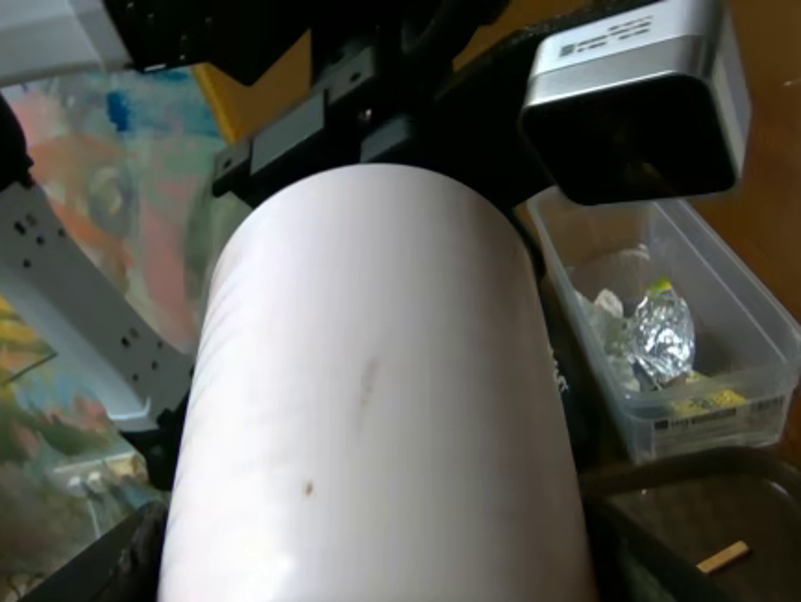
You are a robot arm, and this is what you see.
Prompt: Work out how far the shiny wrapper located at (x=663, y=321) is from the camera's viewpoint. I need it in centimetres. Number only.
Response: 52.6

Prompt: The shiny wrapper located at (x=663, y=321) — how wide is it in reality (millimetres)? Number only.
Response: 65

